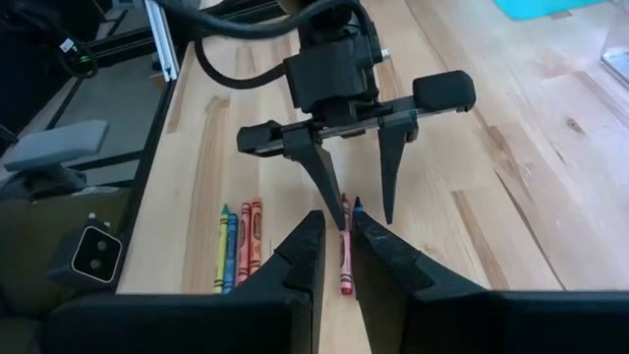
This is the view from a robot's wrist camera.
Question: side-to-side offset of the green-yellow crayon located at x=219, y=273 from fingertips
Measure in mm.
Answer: 90 millimetres to the left

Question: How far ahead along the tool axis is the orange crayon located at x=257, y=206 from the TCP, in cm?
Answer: 18.9 centimetres

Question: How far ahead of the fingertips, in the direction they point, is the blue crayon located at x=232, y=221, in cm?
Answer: 17.7 centimetres

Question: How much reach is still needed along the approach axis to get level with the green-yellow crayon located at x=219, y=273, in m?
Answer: 0.133 metres

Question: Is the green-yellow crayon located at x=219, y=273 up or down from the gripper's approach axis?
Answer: Down

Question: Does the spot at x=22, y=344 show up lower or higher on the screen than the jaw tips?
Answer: Lower

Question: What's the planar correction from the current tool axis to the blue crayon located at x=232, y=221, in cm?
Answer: 8.6 centimetres to the left, 9.4 centimetres down

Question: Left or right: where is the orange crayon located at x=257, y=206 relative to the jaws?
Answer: Left

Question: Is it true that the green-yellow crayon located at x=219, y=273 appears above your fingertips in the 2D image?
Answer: No

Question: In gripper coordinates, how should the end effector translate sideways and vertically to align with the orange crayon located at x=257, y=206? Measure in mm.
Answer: 64 millimetres to the left, 83 millimetres down

